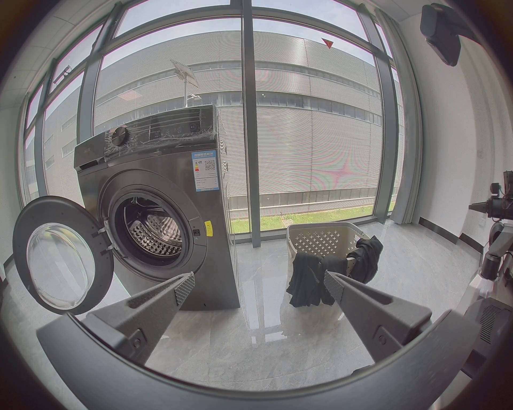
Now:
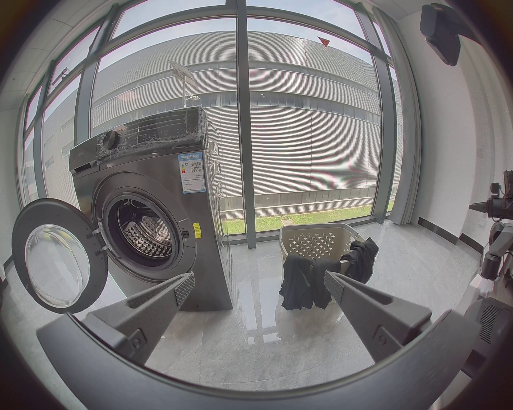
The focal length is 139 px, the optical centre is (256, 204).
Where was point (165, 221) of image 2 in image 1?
[176, 219]
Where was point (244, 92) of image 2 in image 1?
[251, 92]
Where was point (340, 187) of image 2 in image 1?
[343, 187]
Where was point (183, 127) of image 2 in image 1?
[197, 125]
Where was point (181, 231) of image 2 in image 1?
[192, 229]
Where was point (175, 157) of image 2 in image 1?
[189, 155]
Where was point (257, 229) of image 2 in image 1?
[261, 228]
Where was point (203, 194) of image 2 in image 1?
[216, 192]
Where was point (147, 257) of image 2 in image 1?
[153, 256]
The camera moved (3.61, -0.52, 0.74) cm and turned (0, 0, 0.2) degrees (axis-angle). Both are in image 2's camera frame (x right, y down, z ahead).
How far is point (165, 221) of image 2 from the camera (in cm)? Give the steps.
Same point in image 1: (176, 219)
Lens distortion: too large to triangulate
Estimated depth ≈ 38.8 cm
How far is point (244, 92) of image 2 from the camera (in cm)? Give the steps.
Same point in image 1: (251, 92)
Lens distortion: too large to triangulate
Estimated depth ≈ 72.5 cm
